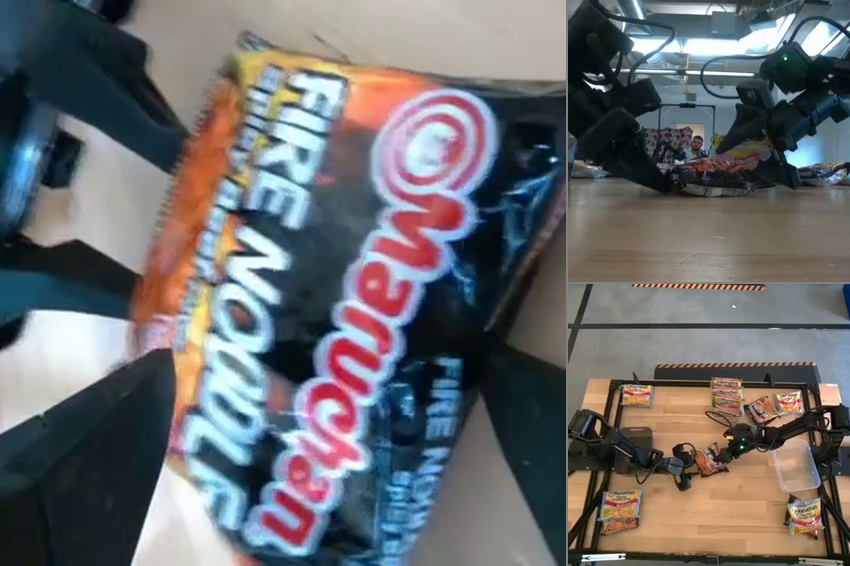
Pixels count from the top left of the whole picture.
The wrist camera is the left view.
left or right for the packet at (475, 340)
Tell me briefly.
Right, judging by the image.
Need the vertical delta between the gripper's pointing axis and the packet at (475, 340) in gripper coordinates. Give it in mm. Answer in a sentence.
Jog 15 millimetres up.
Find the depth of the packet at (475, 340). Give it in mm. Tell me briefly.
Estimated at 89 millimetres.
